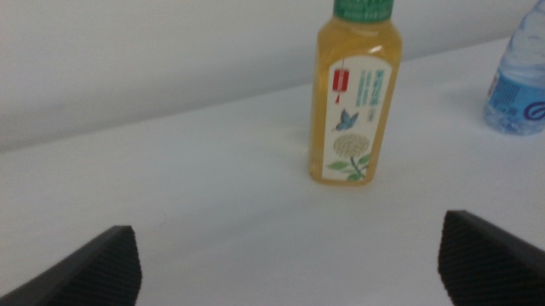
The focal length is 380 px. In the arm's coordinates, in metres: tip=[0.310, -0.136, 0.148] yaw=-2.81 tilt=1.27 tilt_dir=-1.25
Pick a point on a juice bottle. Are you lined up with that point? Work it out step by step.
Juice bottle: at (354, 101)
Where the gripper would land if lowered vertically: below the picture
Error right in the picture ≈ 0.060 m
Error up in the picture ≈ 0.174 m
Picture right, in the arm's axes = (cos(yaw), sin(yaw)) = (cos(-2.81), sin(-2.81)) = (-0.946, -0.326)
Picture up, in the arm's axes = (-sin(yaw), cos(yaw)) = (0.326, -0.946)
Move = error right × picture right + error up × picture up = 0.060 × (-0.946, -0.326) + 0.174 × (0.326, -0.946) = (0.000, -0.184) m
Goal = tip + move = (0.310, -0.136) + (0.000, -0.184) = (0.310, -0.320) m
Distance to move = √(0.000² + (-0.184)²) = 0.184 m
Lined up (within 0.02 m)? 0.184 ≥ 0.02, so no
